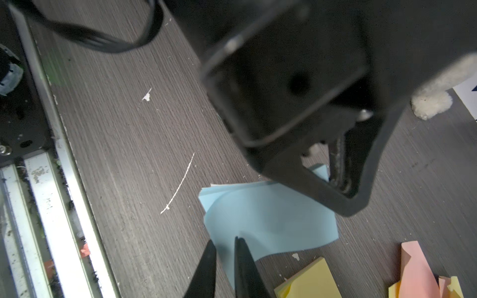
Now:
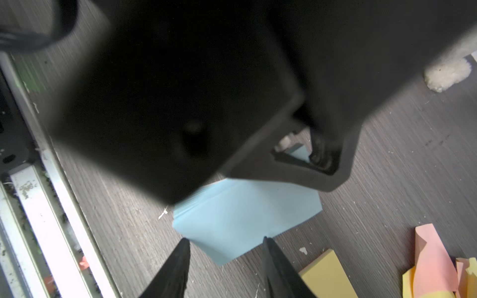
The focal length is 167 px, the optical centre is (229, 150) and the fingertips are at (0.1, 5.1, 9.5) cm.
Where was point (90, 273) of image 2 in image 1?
[89, 261]
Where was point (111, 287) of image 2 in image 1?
[109, 277]
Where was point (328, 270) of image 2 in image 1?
[318, 278]
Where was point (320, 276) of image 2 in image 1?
[310, 283]
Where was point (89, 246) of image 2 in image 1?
[92, 234]
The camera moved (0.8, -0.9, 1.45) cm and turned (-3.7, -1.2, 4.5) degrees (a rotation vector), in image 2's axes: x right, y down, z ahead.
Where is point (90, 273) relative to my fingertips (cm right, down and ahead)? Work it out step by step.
In image 1: (89, 261)
Lens distortion: small
With the camera's turn undone = (89, 261) rotated by (3.7, 1.2, -4.5) degrees = (108, 254)
Disparity in y = 254 - 273 = -19 px
Pixels from centre = 254 - 150 = 104 px
Depth = (focal length * move down - pixels from centre * move ahead) / disparity = (167 * (-0.9) - 104 * 1.45) / (-19) = (-150.3 - 150.8) / (-19) = -301.1 / (-19) = 15.8 cm
Right of the camera: about -13.2 cm
Down from the camera: about 10.9 cm
From the fingertips = (right, down, depth) - fingertips = (-13.2, 10.9, 15.8) - (0.1, 5.1, 9.5) = (-13.3, 5.8, 6.3) cm
Is that point where the fingertips would close? no
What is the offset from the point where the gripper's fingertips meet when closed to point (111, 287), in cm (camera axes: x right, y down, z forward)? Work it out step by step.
In image 1: (109, 277)
Lens distortion: small
With the camera's turn undone = (109, 277) rotated by (3.7, 1.2, -4.5) degrees = (129, 267)
Disparity in y = 267 - 287 = -20 px
Pixels from centre = 267 - 150 = 117 px
Depth = (focal length * move down - pixels from centre * move ahead) / disparity = (167 * (-0.9) - 117 * 1.45) / (-20) = (-150.3 - 169.65) / (-20) = -319.95 / (-20) = 16.0 cm
Right of the camera: about -11.3 cm
Down from the camera: about 12.3 cm
From the fingertips = (right, down, depth) - fingertips = (-11.3, 12.3, 16.0) - (0.1, 5.1, 9.5) = (-11.4, 7.2, 6.5) cm
Is that point where the fingertips would close? no
